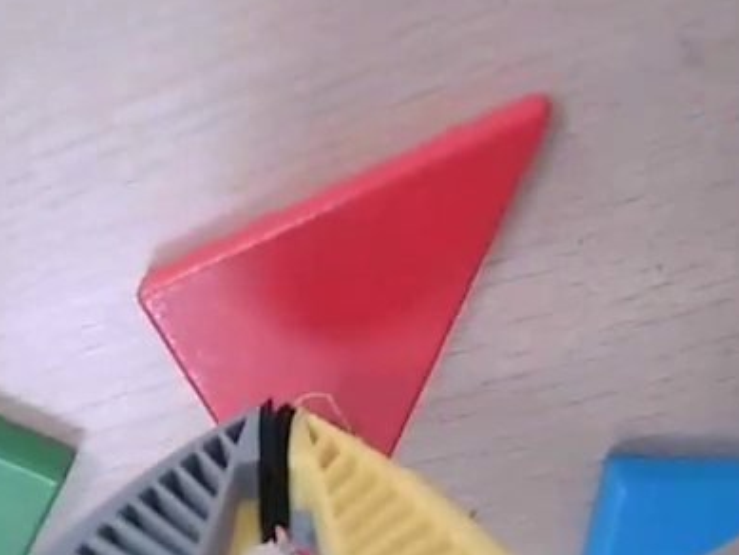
- How far apart are the red triangle at (342, 270) and the small blue triangle at (673, 504) in real space, point to point (cm)? A rough figure will do. Reply in plain English.
- Approximately 7 cm.
- If you measured from the camera, would the red triangle at (342, 270) or the small blue triangle at (673, 504) be closer? Reply in plain English.
- I'd say the red triangle.
- How much is the distance from the spot at (259, 23) to the spot at (703, 308) (cm)? A rough figure will do. Reply in plain English.
- It comes to 8 cm.
- Less than 36 cm from the camera: is that where the spot at (703, 308) is? True or false?
- true
- The spot at (25, 213) is how far from the camera (cm)? A rough figure will do. Reply in plain English.
- About 13 cm from the camera.
- Tell me the distance from the camera to the spot at (194, 329). Answer in cm. A rough figure will do. Reply in plain English.
- That's 14 cm.
- When you look at this picture and think about how far things are from the camera, which would you say is nearer, the spot at (259, 23) or the spot at (720, 504)? Reply in plain English.
- The spot at (259, 23), it seems.
